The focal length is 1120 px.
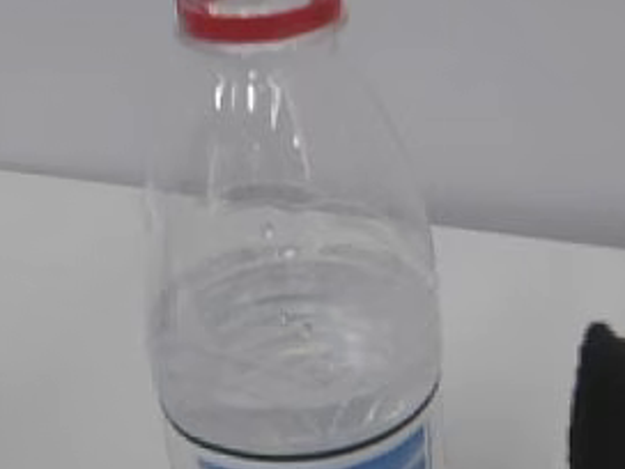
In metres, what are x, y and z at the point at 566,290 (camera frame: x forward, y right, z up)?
(0.498, 0.111, -0.024)

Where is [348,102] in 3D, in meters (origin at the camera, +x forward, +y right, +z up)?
(0.550, 0.017, 0.065)

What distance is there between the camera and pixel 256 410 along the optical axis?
22.8 cm

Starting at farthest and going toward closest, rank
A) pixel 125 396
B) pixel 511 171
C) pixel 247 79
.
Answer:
1. pixel 511 171
2. pixel 125 396
3. pixel 247 79

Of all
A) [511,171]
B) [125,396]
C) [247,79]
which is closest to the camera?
[247,79]

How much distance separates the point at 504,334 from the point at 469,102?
120 mm

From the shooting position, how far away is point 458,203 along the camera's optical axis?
22.20 inches

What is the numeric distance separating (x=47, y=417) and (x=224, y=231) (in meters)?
0.26

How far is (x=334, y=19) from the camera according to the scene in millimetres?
203

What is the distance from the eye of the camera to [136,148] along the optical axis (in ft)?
2.02

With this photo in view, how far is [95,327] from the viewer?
0.50 m

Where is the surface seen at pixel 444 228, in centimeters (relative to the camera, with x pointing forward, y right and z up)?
(55.4, 6.5, 0.3)

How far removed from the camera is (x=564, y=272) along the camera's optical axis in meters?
0.51

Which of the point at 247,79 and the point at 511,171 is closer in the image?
the point at 247,79

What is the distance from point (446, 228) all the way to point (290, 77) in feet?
1.18

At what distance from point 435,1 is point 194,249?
1.051ft

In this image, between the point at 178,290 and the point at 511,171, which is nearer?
the point at 178,290

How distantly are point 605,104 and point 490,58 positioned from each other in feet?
0.18

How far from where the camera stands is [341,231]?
0.22m

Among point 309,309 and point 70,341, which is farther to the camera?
point 70,341

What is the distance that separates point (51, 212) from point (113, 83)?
0.251ft

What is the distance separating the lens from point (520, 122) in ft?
1.73

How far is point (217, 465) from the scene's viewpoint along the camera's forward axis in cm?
23.6
